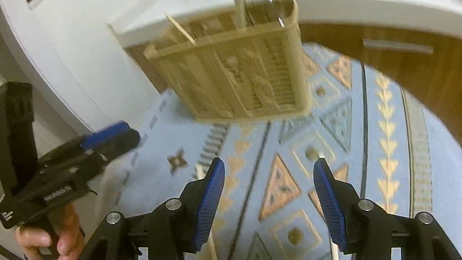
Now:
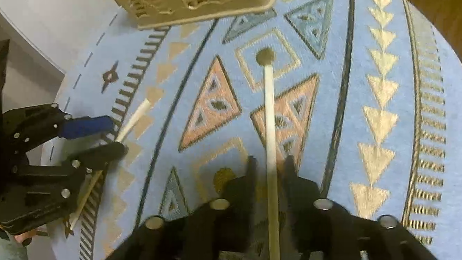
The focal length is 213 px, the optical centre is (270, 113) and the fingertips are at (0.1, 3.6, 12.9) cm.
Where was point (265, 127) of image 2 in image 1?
[319, 202]
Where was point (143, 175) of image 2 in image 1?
[229, 239]
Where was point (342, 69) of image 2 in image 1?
[362, 157]
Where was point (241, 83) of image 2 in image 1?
[298, 173]
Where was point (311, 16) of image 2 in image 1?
[338, 118]
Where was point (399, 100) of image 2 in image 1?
[399, 172]
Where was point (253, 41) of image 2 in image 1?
[302, 142]
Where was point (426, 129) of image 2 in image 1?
[418, 187]
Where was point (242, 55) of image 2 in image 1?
[295, 153]
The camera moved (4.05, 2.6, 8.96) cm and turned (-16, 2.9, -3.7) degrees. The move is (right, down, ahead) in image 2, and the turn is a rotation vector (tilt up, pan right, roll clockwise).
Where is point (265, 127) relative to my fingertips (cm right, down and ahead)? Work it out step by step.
Match in image 1: (319, 202)
Lens distortion: too large to triangulate
Depth by eye ≈ 14.7 cm
Right of the camera = (x − centre x) × depth ÷ focal length = (265 − 270) × 14.7 ÷ 213 = -0.3 cm
Down from the camera = (y − centre y) × depth ÷ focal length = (127 − 113) × 14.7 ÷ 213 = 1.0 cm
From the fingertips = (right, down, depth) − fingertips = (-0.3, 1.0, 14.7) − (0.1, 3.6, 12.9) = (-0.4, -2.6, 1.8) cm
Between the fingers? no
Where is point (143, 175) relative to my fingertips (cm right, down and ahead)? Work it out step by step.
Match in image 1: (229, 239)
Lens distortion: too large to triangulate
Depth by eye ≈ 14.8 cm
Right of the camera ≈ -10.5 cm
Down from the camera ≈ 5.2 cm
From the fingertips = (right, down, depth) − fingertips = (-10.5, 5.2, 14.8) − (0.1, 3.6, 12.9) = (-10.6, 1.6, 1.9) cm
Between the fingers? no
